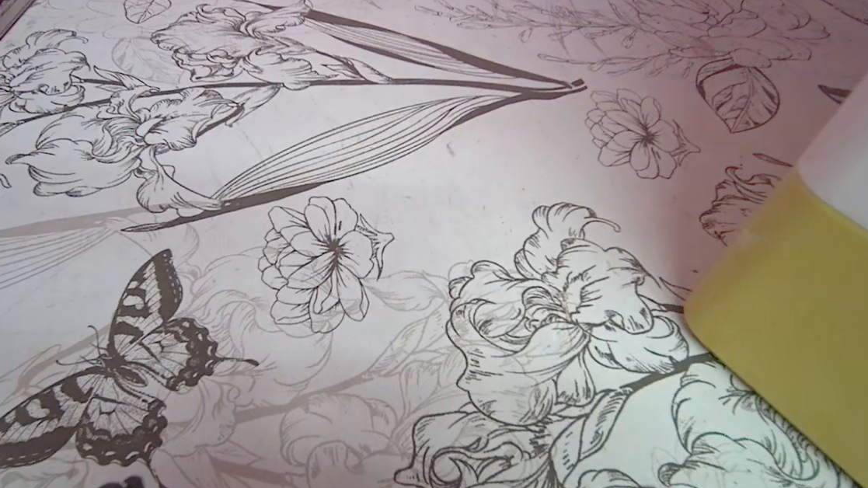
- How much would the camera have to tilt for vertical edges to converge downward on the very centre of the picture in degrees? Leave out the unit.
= 38
